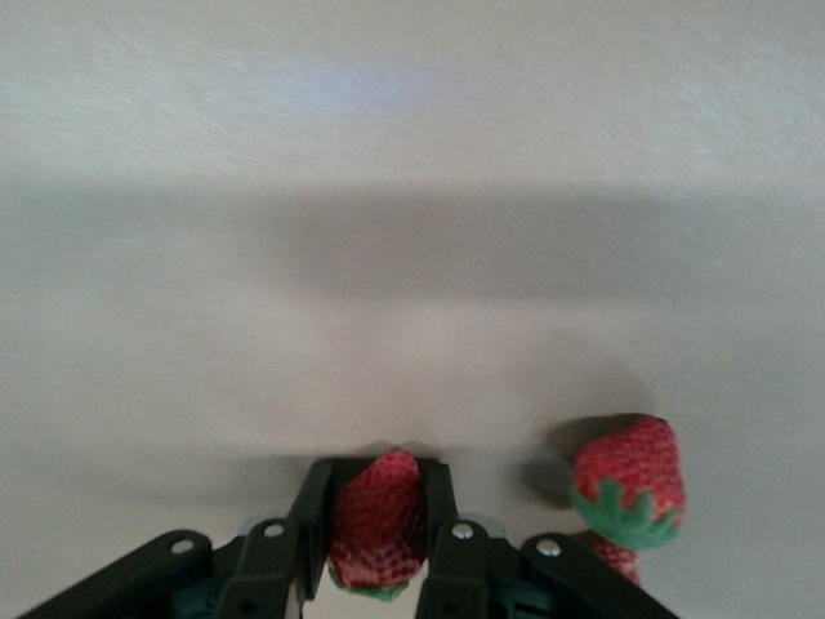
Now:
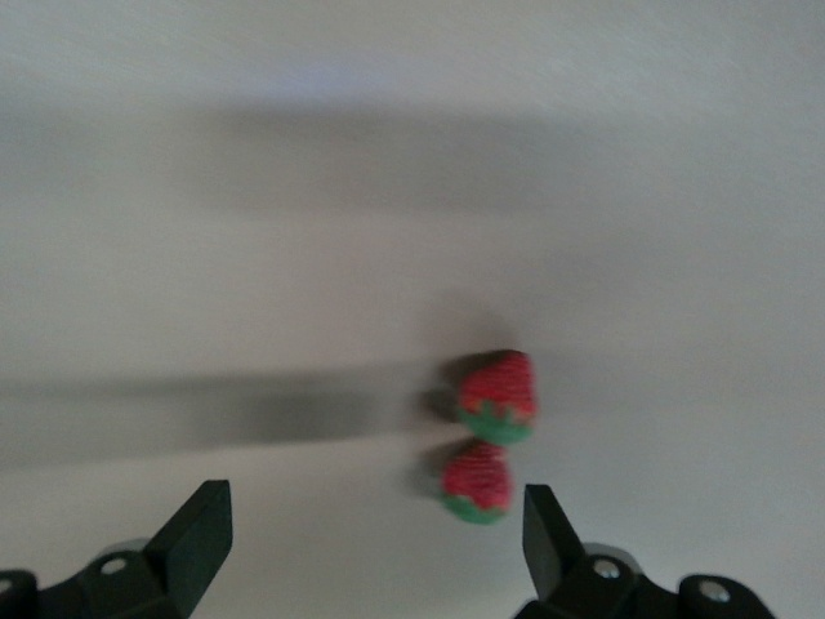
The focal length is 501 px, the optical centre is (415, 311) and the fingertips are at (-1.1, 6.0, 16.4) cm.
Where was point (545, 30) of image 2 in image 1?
out of view
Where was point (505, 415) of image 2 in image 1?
[638, 506]
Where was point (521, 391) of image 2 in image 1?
[661, 472]
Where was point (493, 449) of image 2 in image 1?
[618, 552]
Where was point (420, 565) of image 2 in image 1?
out of view
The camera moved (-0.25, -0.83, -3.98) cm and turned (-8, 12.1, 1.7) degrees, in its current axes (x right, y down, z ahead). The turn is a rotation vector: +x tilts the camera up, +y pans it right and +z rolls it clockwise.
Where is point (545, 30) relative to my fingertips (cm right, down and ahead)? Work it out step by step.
Match in image 1: out of view, so can't triangulate
Depth by eye ~ 16.6 cm
Right of the camera = (x - centre x) * depth / focal length = (545 - 415) * 16.6 / 501 = 4.3 cm
Down from the camera = (y - centre y) * depth / focal length = (30 - 311) * 16.6 / 501 = -9.3 cm
From the fingertips = (right, down, depth) - fingertips = (4.3, -9.3, 16.6) - (-1.1, 6.0, 16.4) = (5.4, -15.3, 0.2) cm
Between the fingers? no
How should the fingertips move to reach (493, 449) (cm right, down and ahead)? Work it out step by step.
Match in image 1: (618, 552)
Lens distortion: small
Corrected for the turn = (618, 552) rotated by (8, -12.1, -1.7) degrees = (501, 456)
Shift in x = 501 - 493 = 8 px, too small to triangulate
Depth by eye ~ 21.7 cm
Right of the camera = (x - centre x) * depth / focal length = (493 - 415) * 21.7 / 501 = 3.4 cm
Down from the camera = (y - centre y) * depth / focal length = (449 - 311) * 21.7 / 501 = 6.0 cm
From the fingertips = (right, down, depth) - fingertips = (3.4, 6.0, 21.7) - (-1.1, 6.0, 16.4) = (4.5, 0.0, 5.3) cm
Between the fingers? no
